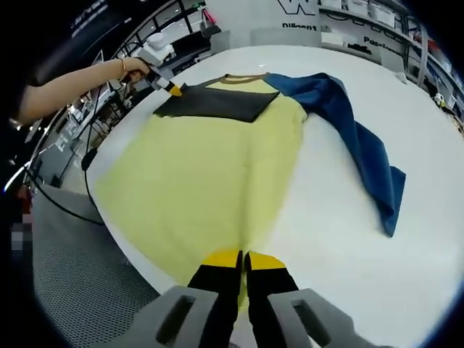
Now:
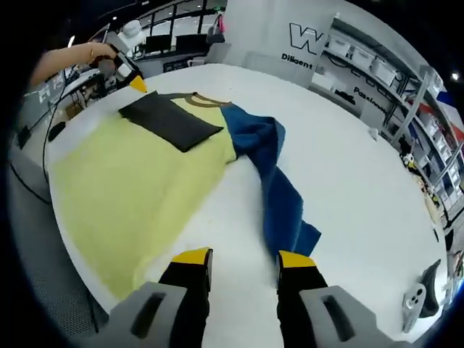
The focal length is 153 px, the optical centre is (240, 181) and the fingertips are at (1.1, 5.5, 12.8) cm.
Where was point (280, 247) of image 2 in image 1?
[381, 193]
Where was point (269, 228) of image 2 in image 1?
[367, 177]
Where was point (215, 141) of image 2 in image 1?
[278, 104]
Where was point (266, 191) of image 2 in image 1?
[352, 140]
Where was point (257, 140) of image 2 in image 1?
[319, 95]
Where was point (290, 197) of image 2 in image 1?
[373, 143]
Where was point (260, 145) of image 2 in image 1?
[324, 99]
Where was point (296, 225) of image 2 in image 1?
[387, 169]
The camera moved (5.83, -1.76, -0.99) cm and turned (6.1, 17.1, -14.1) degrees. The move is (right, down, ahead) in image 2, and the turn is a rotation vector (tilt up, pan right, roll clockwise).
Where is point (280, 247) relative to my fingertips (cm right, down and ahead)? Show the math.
Match in image 1: (381, 193)
Lens distortion: too large to triangulate
Estimated depth ≈ 14.8 cm
Right of the camera ≈ 4.3 cm
Down from the camera ≈ 6.9 cm
Offset = (right, down, depth) - fingertips = (4.3, 6.9, 14.8) - (1.1, 5.5, 12.8) = (3.2, 1.4, 2.0) cm
Between the fingers? no
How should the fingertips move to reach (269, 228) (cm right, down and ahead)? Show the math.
Match in image 1: (367, 177)
Lens distortion: too large to triangulate
Estimated depth ≈ 16.4 cm
Right of the camera ≈ 3.2 cm
Down from the camera ≈ 5.3 cm
Offset = (right, down, depth) - fingertips = (3.2, 5.3, 16.4) - (1.1, 5.5, 12.8) = (2.1, -0.2, 3.6) cm
Between the fingers? no
